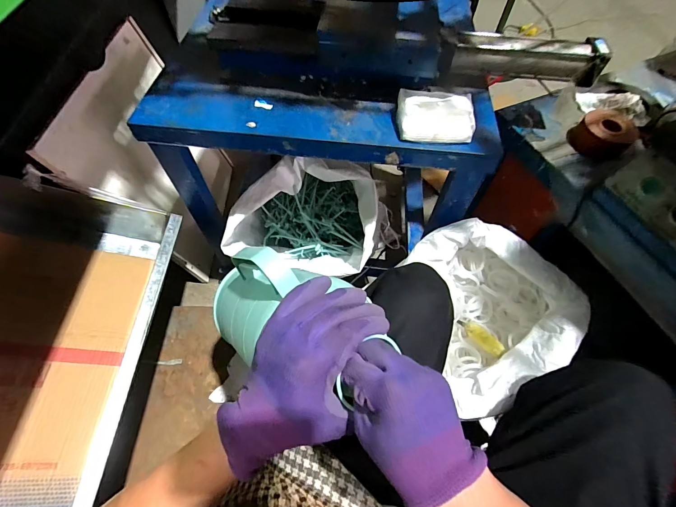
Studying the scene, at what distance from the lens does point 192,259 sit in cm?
109.5

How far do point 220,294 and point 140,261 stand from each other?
0.479m

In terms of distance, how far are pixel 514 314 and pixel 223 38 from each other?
2.608 ft

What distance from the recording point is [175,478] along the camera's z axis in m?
0.259

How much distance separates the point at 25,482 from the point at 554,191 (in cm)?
114.0

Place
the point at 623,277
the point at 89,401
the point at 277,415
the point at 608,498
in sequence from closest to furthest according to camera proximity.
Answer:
1. the point at 277,415
2. the point at 608,498
3. the point at 623,277
4. the point at 89,401

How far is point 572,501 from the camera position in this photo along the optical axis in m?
0.346

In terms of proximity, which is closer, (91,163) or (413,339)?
(413,339)

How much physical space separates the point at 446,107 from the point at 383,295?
1.074ft

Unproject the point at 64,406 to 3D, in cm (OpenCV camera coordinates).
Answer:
(-55.6, 31.1, 66.1)

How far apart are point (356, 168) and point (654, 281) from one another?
1.950 feet

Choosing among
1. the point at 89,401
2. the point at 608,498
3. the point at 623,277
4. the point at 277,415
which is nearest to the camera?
the point at 277,415

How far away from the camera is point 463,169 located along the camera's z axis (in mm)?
585

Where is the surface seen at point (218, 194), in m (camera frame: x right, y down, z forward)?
(-0.493, -0.245, 1.344)

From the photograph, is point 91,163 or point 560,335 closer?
point 560,335

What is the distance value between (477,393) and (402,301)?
10.23 inches

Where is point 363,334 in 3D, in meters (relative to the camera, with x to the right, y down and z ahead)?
(0.021, 0.068, 0.276)

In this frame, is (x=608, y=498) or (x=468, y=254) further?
(x=468, y=254)

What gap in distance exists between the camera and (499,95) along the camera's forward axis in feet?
5.863

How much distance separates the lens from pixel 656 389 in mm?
382

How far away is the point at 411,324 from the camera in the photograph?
0.445m

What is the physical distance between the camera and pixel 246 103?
589 millimetres

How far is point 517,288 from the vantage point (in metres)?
0.715
